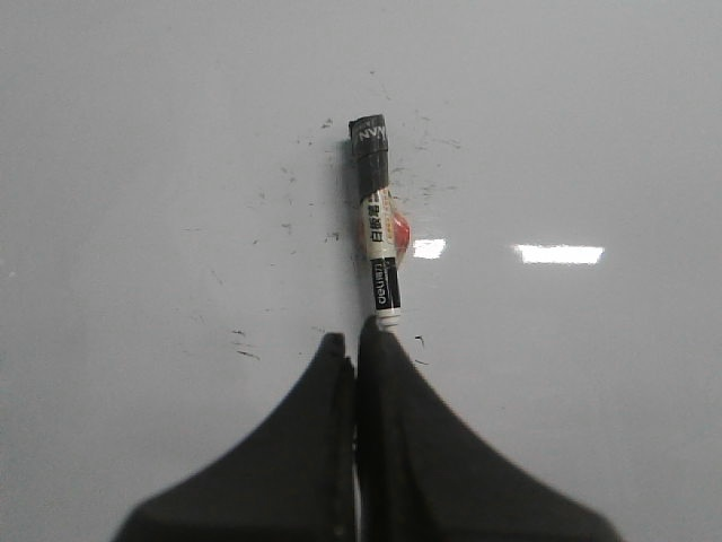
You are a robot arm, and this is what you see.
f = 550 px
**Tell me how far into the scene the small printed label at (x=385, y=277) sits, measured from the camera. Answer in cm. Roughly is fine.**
Depth: 30 cm.

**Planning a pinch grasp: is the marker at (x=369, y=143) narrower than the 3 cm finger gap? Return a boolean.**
true

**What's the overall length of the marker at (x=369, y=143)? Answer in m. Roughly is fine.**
That's around 0.12 m.

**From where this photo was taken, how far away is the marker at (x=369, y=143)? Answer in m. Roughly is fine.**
Maybe 0.30 m.

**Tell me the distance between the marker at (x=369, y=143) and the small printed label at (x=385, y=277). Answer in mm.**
Just about 74 mm.

